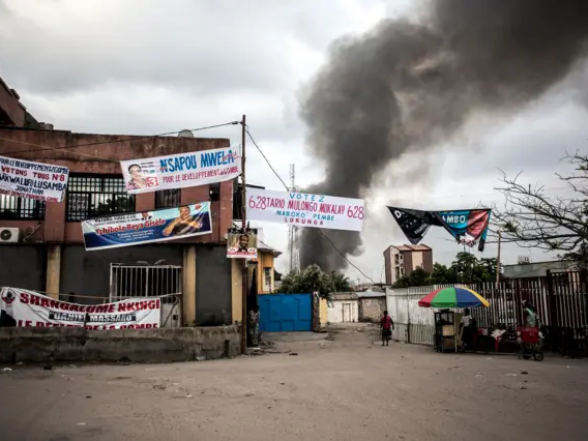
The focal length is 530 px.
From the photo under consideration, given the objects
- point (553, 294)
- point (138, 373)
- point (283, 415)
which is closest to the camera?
point (283, 415)

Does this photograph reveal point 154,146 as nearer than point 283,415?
No

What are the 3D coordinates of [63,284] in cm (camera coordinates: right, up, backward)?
(-704, -194, -1602)

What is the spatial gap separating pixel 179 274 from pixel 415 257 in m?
51.3

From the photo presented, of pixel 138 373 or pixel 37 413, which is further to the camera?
pixel 138 373

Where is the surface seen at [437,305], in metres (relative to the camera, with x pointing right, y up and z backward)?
(4.46, -2.66, -16.38)

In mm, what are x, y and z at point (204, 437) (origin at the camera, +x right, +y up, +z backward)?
(-1065, -2578, -6242)

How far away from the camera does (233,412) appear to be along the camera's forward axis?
7.65 m

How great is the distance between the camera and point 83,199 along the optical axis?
16661 millimetres

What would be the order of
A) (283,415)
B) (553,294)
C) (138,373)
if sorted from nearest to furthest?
1. (283,415)
2. (138,373)
3. (553,294)

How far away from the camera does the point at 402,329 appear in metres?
22.5

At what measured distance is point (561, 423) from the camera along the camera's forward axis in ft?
22.3

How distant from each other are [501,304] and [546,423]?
10.8m

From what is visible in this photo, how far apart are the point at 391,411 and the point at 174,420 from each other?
308 cm

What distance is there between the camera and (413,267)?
211 feet

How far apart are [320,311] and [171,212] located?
1998 cm

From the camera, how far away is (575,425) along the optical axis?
669 centimetres

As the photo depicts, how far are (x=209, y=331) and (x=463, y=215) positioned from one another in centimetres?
830

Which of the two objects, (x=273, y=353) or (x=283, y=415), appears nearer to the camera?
(x=283, y=415)

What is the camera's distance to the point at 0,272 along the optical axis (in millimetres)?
15715

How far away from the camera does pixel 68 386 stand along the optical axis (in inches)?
401

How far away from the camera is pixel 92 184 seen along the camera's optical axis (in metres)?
16.8
